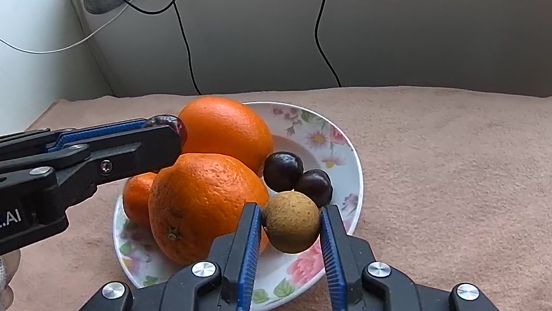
Query: Which is nearest the camera out of the small brown round fruit at (291, 215) and the flowered white plate?
Result: small brown round fruit
Query: How wide does the small brown round fruit at (291, 215) measure? [millimeters]
Result: 21
Query: Need depth of the dark cherry at (283, 169) from the camera. [millimeters]
Result: 190
Query: What is the direct line distance between the dark cherry at (283, 169) and the flowered white plate at (302, 132)? [millimeters]
Result: 52
